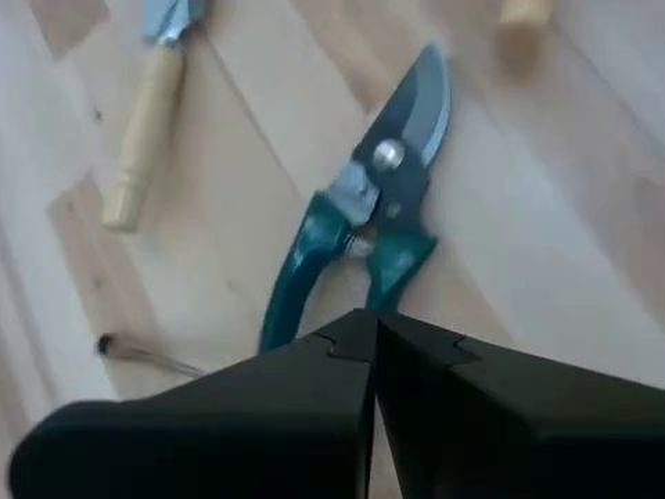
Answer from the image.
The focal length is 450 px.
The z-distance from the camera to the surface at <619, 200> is 16 cm.
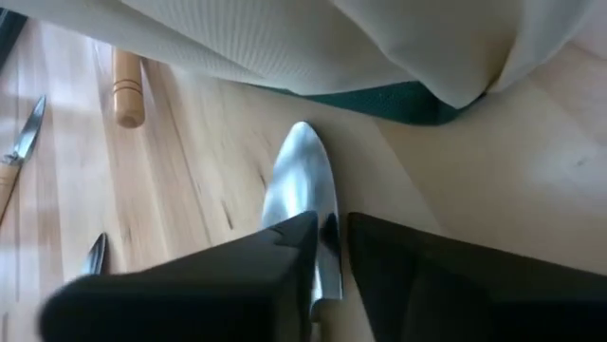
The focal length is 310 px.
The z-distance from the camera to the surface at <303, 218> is 9 cm.
